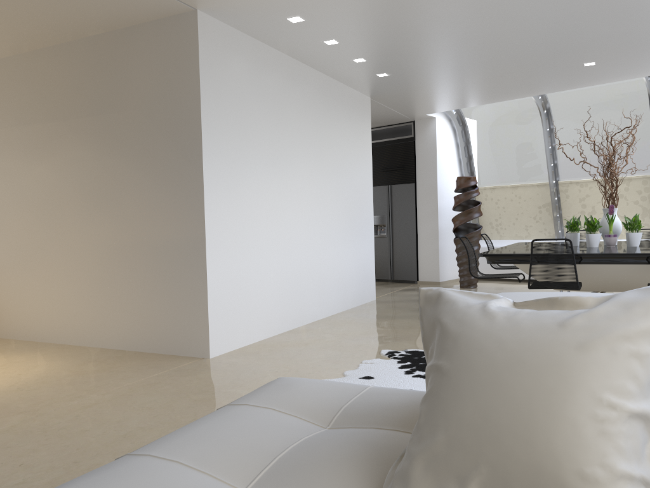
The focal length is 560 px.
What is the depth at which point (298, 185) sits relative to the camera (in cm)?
614

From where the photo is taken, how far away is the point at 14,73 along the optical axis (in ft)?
18.7

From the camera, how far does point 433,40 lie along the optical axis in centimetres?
561

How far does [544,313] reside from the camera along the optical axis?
3.76ft

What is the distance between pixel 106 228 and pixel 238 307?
4.69ft

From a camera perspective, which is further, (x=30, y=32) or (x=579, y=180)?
(x=579, y=180)

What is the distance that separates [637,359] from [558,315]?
162 mm

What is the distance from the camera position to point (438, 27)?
5.23 meters

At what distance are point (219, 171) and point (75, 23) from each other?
179 centimetres

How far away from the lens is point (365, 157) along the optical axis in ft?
25.8

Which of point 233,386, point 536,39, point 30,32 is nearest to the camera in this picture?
point 233,386

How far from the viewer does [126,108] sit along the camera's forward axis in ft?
16.5

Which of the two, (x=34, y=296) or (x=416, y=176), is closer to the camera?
(x=34, y=296)

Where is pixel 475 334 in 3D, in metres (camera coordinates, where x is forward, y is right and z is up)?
(1.17, 0.31, -0.19)

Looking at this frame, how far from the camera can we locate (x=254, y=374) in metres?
4.18

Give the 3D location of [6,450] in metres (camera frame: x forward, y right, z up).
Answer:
(2.84, -1.61, -1.04)

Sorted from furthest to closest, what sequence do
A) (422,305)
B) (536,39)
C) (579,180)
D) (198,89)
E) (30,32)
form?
1. (579,180)
2. (536,39)
3. (30,32)
4. (198,89)
5. (422,305)

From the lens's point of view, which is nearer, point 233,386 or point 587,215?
point 233,386

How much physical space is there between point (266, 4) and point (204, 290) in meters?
2.41

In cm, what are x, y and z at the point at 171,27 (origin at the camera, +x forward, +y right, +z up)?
(477, -130, 184)

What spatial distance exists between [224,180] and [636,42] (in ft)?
14.8

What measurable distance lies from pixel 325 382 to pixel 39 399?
2500mm

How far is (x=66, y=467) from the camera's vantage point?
8.59ft
